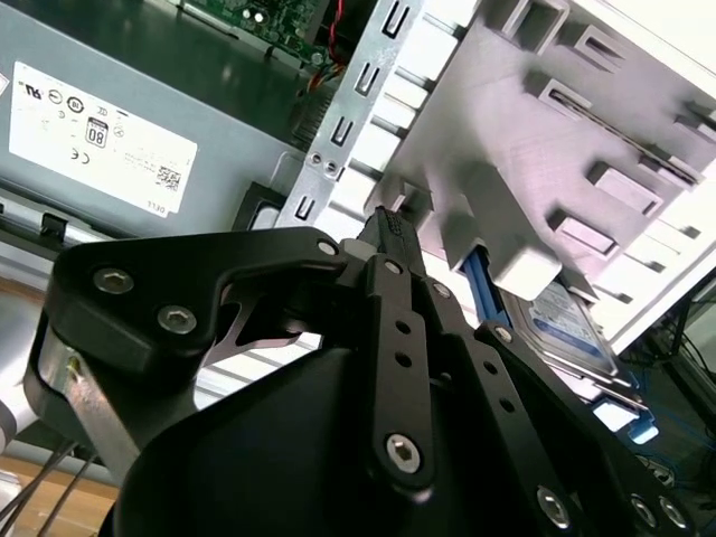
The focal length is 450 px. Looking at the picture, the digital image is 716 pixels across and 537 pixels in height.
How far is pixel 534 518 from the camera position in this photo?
2.45 inches

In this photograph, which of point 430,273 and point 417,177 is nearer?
point 417,177

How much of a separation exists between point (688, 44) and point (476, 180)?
16.5 cm

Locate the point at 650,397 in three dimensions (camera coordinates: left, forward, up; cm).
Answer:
(-107.2, 160.0, -48.4)

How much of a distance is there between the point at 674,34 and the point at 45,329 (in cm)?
38.6

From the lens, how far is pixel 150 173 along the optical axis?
202 mm

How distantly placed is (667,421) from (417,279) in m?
2.008

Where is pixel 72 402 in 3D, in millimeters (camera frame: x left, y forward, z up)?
(52, 80, -25)

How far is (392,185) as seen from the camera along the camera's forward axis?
13.93 inches

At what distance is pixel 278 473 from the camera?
0.062m

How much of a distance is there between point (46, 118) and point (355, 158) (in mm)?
214

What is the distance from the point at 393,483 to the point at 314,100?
0.233 meters

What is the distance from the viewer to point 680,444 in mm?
1729

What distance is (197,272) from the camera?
0.089 meters

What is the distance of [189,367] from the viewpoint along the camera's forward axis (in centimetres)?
7.5

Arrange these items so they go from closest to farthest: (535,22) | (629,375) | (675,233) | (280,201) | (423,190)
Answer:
(280,201) < (535,22) < (629,375) < (423,190) < (675,233)

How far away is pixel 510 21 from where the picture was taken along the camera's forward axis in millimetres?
265

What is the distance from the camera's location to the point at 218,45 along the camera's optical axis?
0.290 metres

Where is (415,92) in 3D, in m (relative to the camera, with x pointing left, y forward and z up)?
(-0.044, 0.327, 0.128)

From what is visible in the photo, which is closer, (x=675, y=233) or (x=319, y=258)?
(x=319, y=258)

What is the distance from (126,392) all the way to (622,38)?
1.170 feet

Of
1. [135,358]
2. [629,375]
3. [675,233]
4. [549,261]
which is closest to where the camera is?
[135,358]

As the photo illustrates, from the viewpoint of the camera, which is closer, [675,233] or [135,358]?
[135,358]
